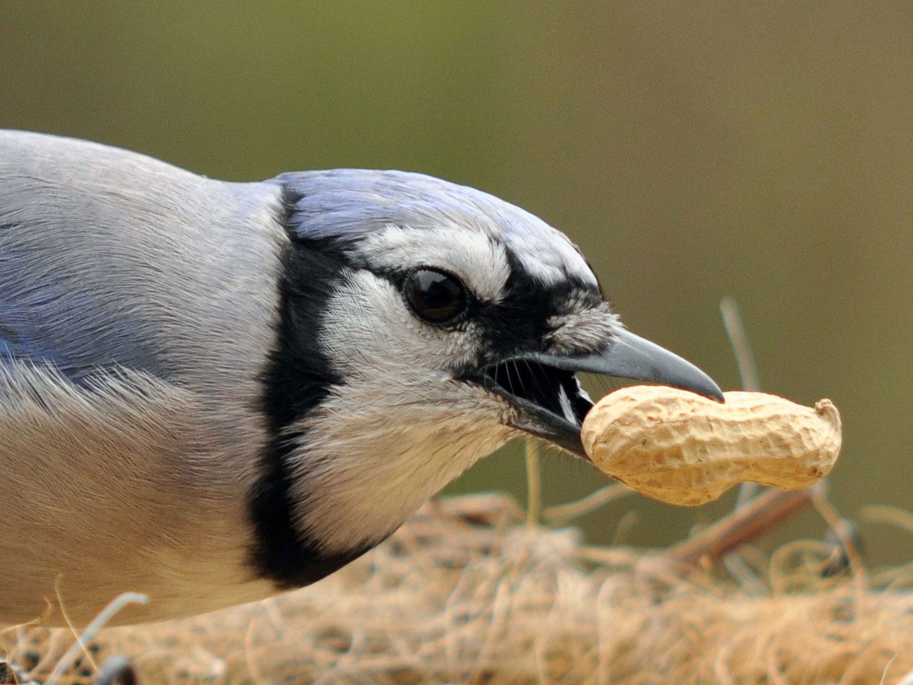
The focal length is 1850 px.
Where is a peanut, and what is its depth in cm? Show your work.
Location: (709, 442)
Opposite edges: (582, 436), (839, 444)
Size in pixels = sqrt((839 - 582)^2 + (444 - 436)^2) = 257 px
True size ≈ 3.8 cm
Distance = focal length * true size / size in pixels = 1850 * 3.8 / 257 = 27.4 cm
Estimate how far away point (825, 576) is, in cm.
36.6
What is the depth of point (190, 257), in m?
0.282
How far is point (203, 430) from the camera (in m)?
0.274
